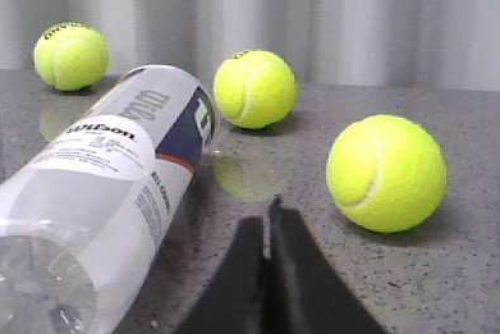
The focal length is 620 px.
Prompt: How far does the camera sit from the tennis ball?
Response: 49.0 cm.

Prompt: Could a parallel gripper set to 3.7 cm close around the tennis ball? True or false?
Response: False.

